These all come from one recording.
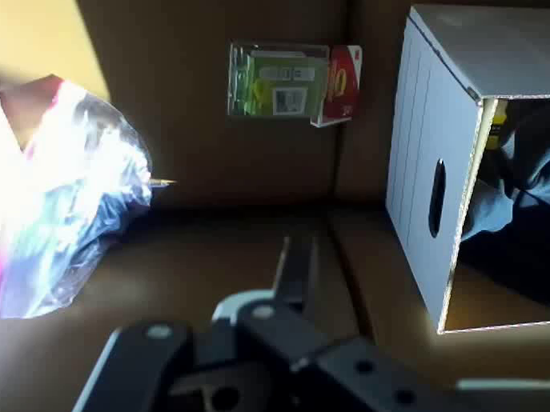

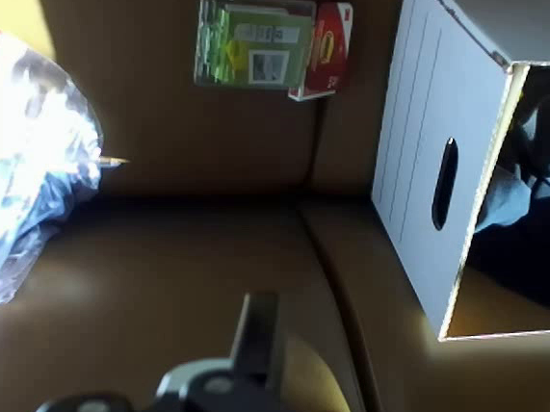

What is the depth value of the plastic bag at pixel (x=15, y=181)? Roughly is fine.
The scene depth at the plastic bag at pixel (x=15, y=181) is 72 centimeters.
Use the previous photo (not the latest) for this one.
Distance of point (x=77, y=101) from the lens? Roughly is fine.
Seen from the camera, point (x=77, y=101) lies at a depth of 72 centimeters.
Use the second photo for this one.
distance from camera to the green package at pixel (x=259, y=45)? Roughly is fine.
Seen from the camera, the green package at pixel (x=259, y=45) lies at a depth of 75 centimeters.
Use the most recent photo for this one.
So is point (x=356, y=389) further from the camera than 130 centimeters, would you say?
Nope.
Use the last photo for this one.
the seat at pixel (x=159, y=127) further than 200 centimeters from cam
Nope.
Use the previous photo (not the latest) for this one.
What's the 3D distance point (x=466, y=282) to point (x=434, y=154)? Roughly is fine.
Measured point to point, point (x=466, y=282) and point (x=434, y=154) are 20 centimeters apart.
